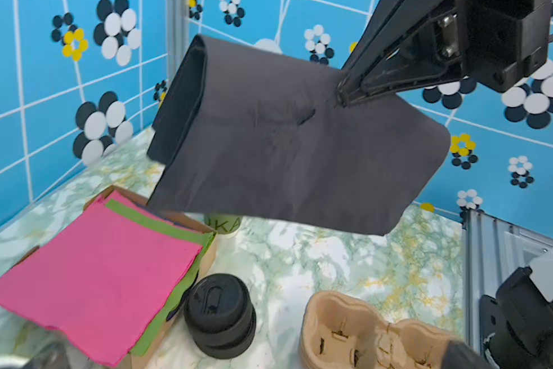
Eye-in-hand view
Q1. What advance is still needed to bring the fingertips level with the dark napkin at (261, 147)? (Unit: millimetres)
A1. The dark napkin at (261, 147) is 125 millimetres ahead.

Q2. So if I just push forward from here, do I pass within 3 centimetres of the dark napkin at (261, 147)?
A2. yep

